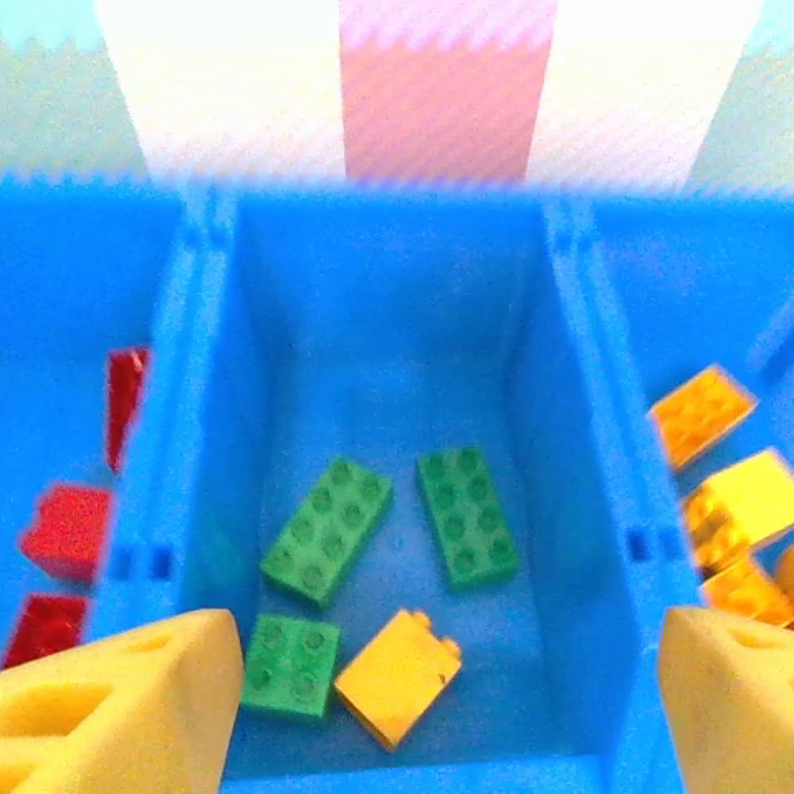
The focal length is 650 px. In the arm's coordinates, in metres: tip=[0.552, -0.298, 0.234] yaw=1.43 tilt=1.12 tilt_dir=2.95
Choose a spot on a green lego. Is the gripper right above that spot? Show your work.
Green lego: pixel (316, 546)
Where the gripper would land: (395, 787)
Error right in the picture ≈ -0.037 m
Error up in the picture ≈ 0.094 m
Picture right, in the arm's axes = (cos(yaw), sin(yaw)) = (cos(1.43), sin(1.43)) = (0.140, 0.990)
Picture up, in the arm's axes = (-sin(yaw), cos(yaw)) = (-0.990, 0.140)
Move = error right * picture right + error up * picture up = -0.037 * (0.140, 0.990) + 0.094 * (-0.990, 0.140) = (-0.098, -0.023) m
New position = tip + move = (0.552, -0.298) + (-0.098, -0.023) = (0.454, -0.321) m
Length of the move = sqrt((-0.098)^2 + (-0.023)^2) = 0.101 m
Lined up (within 0.02 m)? 0.101 >= 0.02, so no
